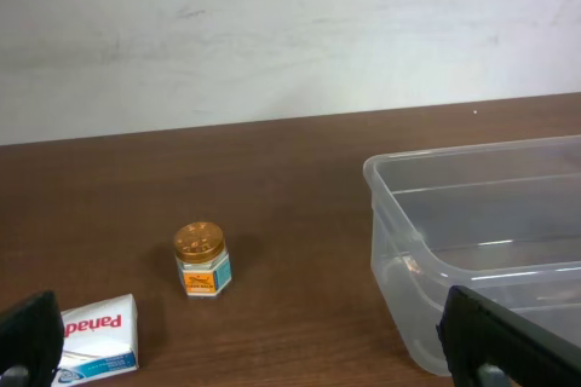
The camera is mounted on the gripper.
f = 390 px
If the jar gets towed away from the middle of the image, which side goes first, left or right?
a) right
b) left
b
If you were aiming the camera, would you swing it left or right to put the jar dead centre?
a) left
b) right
a
